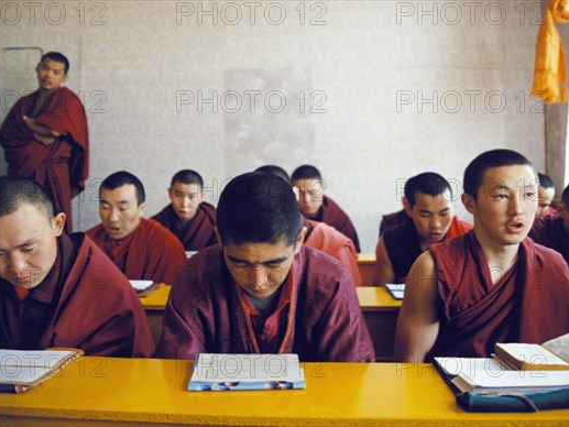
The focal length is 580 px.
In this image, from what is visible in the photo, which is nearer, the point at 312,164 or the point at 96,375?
the point at 96,375

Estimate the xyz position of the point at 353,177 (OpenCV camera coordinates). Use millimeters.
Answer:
(770, -397, 6403)

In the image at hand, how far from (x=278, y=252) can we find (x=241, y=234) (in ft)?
0.40

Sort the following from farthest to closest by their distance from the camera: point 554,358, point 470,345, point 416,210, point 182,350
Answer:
1. point 416,210
2. point 470,345
3. point 182,350
4. point 554,358

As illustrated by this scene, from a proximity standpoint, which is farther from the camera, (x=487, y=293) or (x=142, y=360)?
(x=487, y=293)

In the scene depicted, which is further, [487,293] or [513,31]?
[513,31]

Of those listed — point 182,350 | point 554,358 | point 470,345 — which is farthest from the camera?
point 470,345

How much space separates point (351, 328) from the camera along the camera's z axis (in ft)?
6.18

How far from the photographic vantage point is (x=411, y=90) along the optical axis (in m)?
6.36

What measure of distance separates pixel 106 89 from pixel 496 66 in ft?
14.1

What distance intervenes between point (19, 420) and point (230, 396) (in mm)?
489

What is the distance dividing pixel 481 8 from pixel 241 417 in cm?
604

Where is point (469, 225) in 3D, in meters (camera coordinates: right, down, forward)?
(1.23, 0.08, 3.84)

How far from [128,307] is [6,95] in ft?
17.6

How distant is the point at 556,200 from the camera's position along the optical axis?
5772 mm

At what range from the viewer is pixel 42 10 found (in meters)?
6.56

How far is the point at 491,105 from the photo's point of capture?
20.6ft

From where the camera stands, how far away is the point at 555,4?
15.9ft

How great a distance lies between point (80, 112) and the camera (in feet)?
19.2

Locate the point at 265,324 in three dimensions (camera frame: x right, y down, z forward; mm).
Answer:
(-60, 355, 1853)

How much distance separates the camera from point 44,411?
1.31 m

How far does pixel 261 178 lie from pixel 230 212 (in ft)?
0.48

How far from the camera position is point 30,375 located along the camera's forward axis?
1.44 metres
